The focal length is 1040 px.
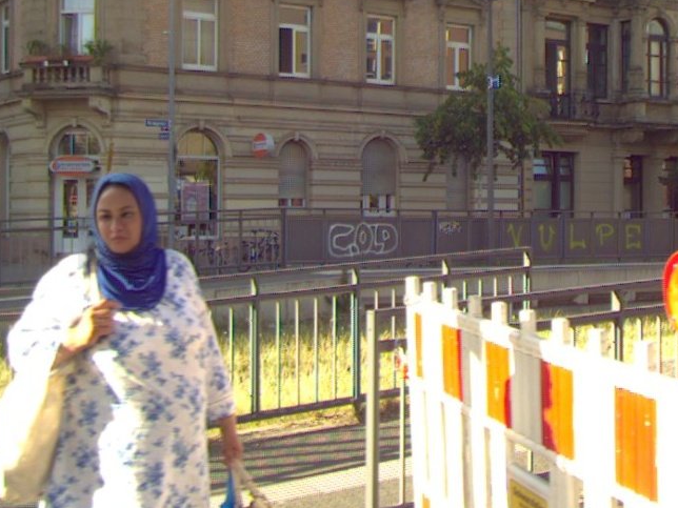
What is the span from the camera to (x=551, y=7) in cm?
3522

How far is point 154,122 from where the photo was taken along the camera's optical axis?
2891 cm

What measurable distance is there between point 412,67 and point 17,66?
38.9 ft

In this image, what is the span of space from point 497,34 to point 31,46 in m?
15.0

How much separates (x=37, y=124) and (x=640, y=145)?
21.1 meters

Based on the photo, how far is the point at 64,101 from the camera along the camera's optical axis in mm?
28635

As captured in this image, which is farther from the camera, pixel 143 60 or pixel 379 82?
pixel 379 82

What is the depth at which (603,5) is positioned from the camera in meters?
36.2

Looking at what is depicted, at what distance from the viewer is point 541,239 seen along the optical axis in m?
19.0

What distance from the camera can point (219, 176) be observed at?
30014 millimetres

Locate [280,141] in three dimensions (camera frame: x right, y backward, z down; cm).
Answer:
(-174, -3113, -326)

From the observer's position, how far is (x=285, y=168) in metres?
31.2

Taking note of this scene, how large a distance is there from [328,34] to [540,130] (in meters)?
7.01

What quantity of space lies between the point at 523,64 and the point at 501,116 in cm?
536

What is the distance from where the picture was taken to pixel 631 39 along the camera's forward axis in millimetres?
35511

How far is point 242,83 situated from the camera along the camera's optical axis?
98.7 ft

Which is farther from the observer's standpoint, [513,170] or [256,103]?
[513,170]

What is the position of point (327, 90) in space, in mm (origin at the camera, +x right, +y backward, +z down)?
(-335, -31316, -4785)

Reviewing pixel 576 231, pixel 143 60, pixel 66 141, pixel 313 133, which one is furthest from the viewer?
pixel 66 141

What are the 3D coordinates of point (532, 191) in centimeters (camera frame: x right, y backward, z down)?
(673, -3573, -209)

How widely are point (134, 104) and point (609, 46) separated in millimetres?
17441

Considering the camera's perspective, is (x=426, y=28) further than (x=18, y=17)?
Yes

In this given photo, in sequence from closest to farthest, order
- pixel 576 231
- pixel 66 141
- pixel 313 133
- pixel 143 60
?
1. pixel 576 231
2. pixel 143 60
3. pixel 313 133
4. pixel 66 141
